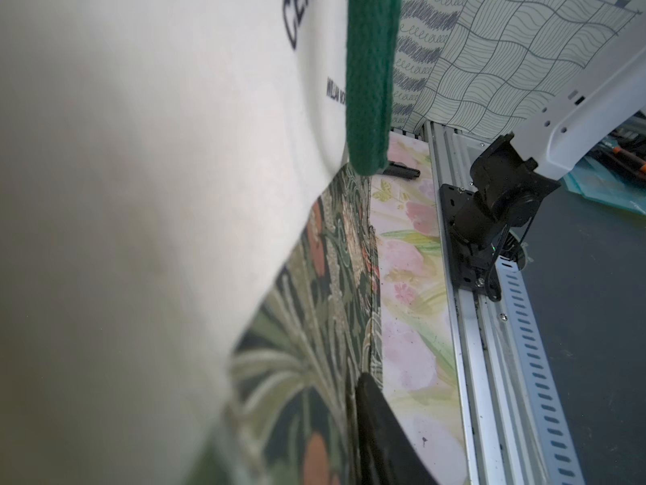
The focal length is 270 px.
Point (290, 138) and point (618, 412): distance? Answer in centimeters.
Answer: about 51.5 centimeters
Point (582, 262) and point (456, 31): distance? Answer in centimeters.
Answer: about 44.7 centimeters
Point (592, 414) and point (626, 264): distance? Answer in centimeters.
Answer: about 32.0 centimeters
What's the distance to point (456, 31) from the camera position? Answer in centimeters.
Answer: about 50.2 centimeters
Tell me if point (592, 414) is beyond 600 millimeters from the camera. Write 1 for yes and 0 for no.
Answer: 0
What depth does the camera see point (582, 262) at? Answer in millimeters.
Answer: about 482 millimeters
